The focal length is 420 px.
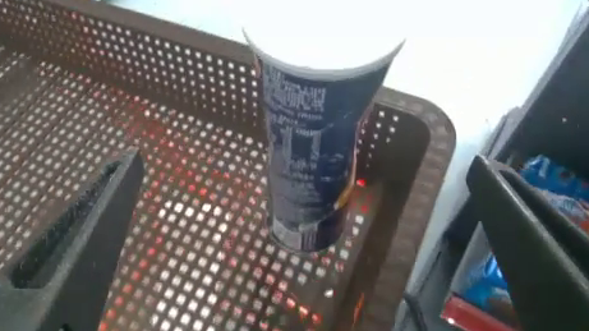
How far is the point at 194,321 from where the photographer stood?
0.322 m

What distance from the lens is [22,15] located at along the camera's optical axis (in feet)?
1.372

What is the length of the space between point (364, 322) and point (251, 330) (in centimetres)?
11.0

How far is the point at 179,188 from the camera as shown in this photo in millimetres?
380

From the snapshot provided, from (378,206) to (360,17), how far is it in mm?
206

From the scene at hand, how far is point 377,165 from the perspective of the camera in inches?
14.16

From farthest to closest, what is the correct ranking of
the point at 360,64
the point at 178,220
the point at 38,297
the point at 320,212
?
1. the point at 178,220
2. the point at 320,212
3. the point at 360,64
4. the point at 38,297

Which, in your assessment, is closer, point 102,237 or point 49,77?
point 102,237

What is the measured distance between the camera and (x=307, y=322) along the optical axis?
32.2 cm

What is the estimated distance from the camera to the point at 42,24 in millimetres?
414

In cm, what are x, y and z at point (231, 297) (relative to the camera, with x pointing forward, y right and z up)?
(33.2, -5.1, -10.6)

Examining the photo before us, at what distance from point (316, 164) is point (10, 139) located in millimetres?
345

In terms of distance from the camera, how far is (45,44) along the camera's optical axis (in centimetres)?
43.2

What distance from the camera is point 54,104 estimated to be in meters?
0.429

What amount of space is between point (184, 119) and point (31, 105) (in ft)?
0.546

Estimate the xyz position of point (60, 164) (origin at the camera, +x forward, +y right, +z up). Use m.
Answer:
(0.391, -0.224, 0.001)

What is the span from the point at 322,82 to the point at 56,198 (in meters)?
0.307

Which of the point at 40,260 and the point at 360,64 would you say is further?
the point at 360,64

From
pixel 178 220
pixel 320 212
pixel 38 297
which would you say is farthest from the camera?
pixel 178 220

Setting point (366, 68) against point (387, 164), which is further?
point (387, 164)

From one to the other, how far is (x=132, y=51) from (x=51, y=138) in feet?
0.395

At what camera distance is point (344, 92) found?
0.185m

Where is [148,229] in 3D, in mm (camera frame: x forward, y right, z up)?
(361, -128, -56)
